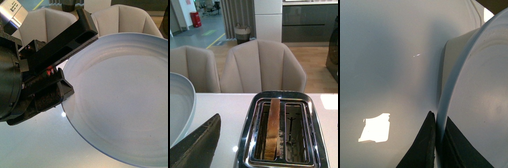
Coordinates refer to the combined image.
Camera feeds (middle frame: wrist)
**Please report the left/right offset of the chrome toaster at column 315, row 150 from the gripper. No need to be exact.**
For the chrome toaster at column 315, row 150: 7 cm to the right.

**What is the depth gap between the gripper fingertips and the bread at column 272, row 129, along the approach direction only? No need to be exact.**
10 cm from the fingertips.

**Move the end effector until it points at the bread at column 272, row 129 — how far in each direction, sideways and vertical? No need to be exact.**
About 0 cm to the left and 11 cm down.

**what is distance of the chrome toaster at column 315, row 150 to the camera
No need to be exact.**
Its depth is about 24 cm.

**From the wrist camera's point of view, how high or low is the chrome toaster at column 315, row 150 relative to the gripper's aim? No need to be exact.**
I'd say 14 cm down.

